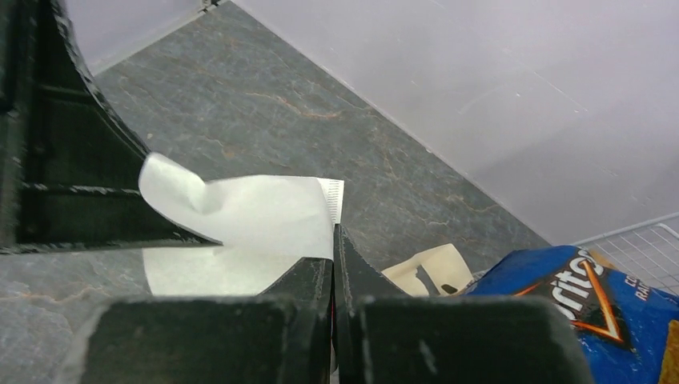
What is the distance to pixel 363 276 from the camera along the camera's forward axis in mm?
91

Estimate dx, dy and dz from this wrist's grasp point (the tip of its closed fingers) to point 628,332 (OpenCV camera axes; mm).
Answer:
(234, 94, 123)

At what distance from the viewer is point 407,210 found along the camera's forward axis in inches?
23.67

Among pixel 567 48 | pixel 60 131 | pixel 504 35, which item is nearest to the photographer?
pixel 60 131

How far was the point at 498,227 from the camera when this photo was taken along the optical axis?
2.066 ft

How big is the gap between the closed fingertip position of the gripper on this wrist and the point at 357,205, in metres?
0.43

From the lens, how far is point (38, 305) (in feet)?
1.40

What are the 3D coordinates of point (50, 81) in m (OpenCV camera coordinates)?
(-0.107, -0.042, 0.127)

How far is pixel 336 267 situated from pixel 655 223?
0.62 m

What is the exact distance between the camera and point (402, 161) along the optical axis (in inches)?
25.27

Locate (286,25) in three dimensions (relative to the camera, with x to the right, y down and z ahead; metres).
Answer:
(-0.103, -0.332, 0.680)

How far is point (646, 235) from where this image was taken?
521 mm

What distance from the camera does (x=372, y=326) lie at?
33mm

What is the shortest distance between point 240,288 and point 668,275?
70.1 cm

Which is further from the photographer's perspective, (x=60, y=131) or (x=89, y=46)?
(x=89, y=46)

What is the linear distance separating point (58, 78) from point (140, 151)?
0.04 m

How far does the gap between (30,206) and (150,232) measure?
0.135ft

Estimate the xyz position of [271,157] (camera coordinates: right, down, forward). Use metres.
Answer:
(-0.112, -0.060, 0.584)

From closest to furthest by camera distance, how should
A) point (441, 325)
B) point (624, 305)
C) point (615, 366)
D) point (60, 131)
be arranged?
point (441, 325), point (60, 131), point (615, 366), point (624, 305)

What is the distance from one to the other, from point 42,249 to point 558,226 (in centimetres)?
69.9

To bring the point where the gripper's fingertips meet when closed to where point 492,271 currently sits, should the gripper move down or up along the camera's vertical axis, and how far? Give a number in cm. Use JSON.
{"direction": "down", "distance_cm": 7.0}

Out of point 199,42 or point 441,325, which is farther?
point 199,42

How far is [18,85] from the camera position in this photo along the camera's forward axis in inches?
4.67

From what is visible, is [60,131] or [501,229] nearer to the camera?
[60,131]

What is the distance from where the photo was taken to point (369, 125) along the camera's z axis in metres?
0.66

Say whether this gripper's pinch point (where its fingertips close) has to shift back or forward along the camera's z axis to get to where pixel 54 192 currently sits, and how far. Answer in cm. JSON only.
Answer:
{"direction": "back", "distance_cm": 1.9}
